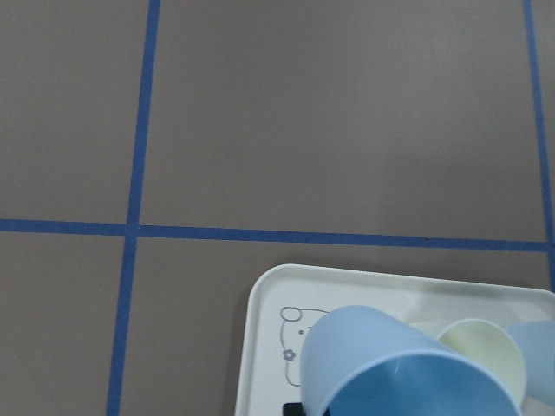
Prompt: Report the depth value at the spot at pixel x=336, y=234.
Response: 15.3 inches.

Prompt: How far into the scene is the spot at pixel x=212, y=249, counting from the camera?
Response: 14.4 inches.

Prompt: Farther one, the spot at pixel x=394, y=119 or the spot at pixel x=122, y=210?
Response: The spot at pixel x=394, y=119.

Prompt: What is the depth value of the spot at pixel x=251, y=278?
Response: 14.4 inches.

